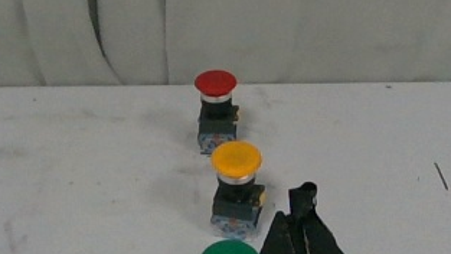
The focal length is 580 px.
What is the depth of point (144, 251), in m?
0.45
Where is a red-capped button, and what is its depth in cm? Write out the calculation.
Pixel: (215, 82)
Edge pixels: (195, 83), (235, 83)
Size in pixels = 235 − 195 = 40 px
Physical size ≈ 3.6 cm
Distance = focal length × physical size ÷ size in pixels = 580 × 3.6 ÷ 40 = 52.2 cm
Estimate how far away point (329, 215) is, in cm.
48.0
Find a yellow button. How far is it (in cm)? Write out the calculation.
Pixel: (234, 159)
Edge pixels: (211, 160), (261, 160)
Size in pixels = 261 − 211 = 50 px
Physical size ≈ 3.7 cm
Distance = focal length × physical size ÷ size in pixels = 580 × 3.7 ÷ 50 = 42.9 cm
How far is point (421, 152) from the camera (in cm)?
55.0
